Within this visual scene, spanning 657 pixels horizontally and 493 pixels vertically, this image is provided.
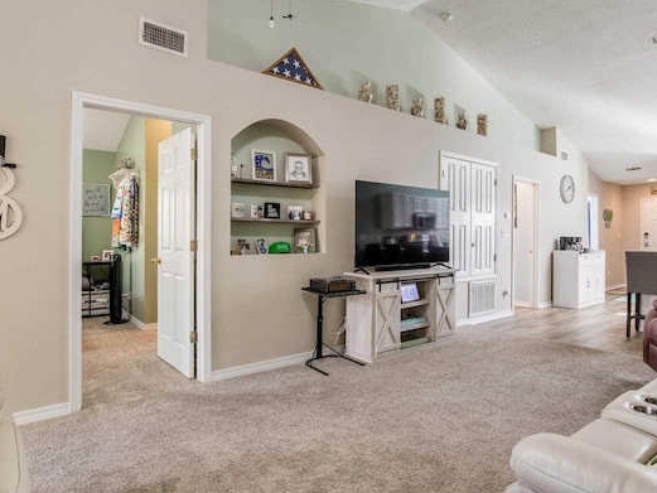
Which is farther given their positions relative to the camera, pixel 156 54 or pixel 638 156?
pixel 638 156

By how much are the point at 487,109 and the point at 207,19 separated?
13.8ft

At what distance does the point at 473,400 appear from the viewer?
9.53 feet

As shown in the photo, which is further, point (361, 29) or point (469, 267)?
point (469, 267)

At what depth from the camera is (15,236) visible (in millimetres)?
2550

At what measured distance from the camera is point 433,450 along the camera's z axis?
221 centimetres

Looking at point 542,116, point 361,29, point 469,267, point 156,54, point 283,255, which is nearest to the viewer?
point 156,54

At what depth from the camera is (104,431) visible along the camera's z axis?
245 centimetres

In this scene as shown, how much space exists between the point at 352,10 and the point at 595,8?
2.37 meters

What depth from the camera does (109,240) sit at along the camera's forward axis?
679 cm

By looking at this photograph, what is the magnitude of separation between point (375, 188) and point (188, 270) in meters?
1.82

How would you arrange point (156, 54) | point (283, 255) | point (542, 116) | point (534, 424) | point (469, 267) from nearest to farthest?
point (534, 424), point (156, 54), point (283, 255), point (469, 267), point (542, 116)

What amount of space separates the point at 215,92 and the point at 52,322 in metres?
1.97

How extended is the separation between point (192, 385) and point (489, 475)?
2.16 meters

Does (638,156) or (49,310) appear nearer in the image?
(49,310)

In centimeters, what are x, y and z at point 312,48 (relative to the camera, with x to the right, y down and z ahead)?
(-16, -199, 433)

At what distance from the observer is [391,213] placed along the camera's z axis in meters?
4.16

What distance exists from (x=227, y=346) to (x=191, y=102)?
1.89 meters

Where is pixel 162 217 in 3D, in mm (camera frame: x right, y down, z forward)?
(-1520, -264, 3934)

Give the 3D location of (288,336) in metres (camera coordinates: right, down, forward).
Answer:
(-0.35, 0.79, 3.78)

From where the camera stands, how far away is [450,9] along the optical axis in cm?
473

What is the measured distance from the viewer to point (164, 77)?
10.1 ft

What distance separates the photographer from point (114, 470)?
2031mm
